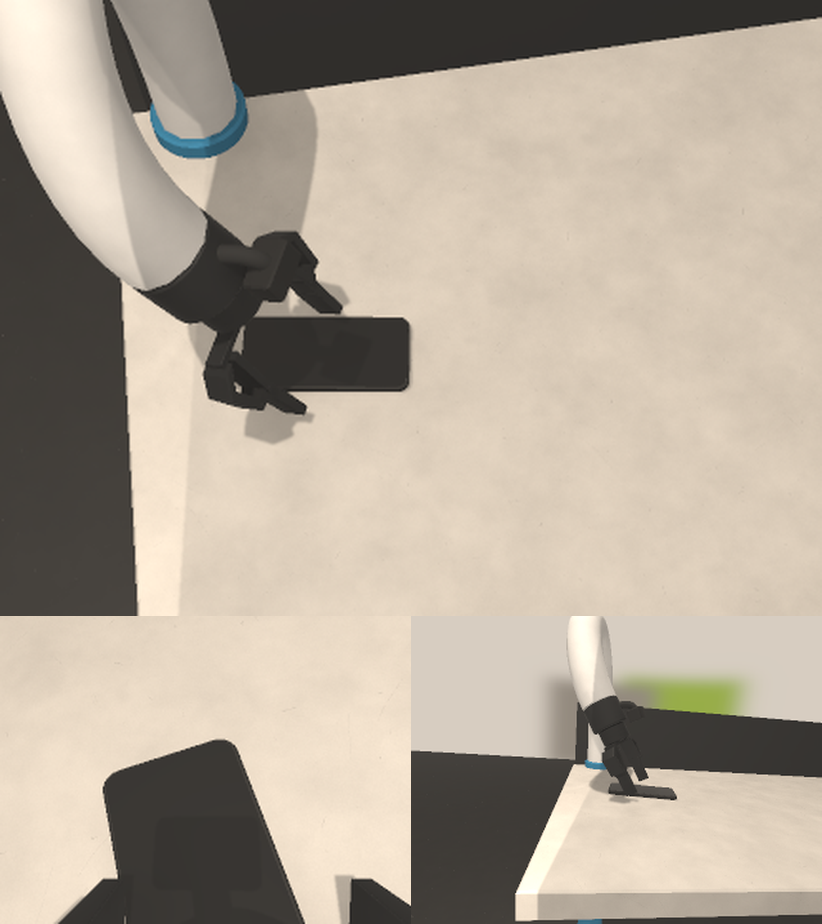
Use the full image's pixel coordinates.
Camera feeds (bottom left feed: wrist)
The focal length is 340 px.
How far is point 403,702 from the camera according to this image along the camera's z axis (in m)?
0.171

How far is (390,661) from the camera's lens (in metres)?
0.184

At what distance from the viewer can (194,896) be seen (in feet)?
0.440

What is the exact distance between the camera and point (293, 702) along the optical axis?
7.09 inches

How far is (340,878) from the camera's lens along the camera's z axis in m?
0.138

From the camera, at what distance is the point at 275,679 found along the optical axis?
188mm

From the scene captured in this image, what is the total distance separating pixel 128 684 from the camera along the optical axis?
0.658 ft

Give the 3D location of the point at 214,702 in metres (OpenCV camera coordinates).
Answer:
(0.005, -0.036, 0.187)

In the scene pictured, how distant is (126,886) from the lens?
0.139 meters

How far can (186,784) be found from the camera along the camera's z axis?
0.517 feet
